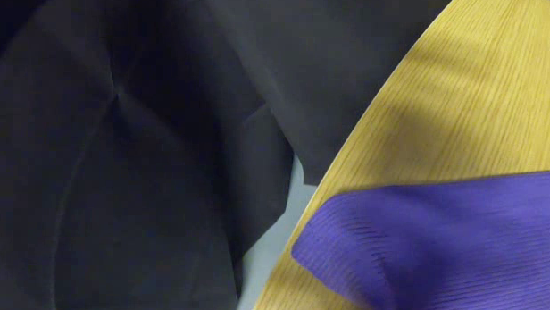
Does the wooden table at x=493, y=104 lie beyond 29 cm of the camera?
no

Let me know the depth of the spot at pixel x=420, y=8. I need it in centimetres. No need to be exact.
37 cm

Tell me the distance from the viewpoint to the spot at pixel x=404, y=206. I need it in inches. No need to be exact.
6 in

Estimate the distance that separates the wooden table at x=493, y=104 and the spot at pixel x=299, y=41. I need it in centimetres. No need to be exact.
41 cm

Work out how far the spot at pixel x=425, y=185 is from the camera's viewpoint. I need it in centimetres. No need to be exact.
15 cm

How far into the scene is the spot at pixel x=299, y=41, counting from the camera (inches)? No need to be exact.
20 in

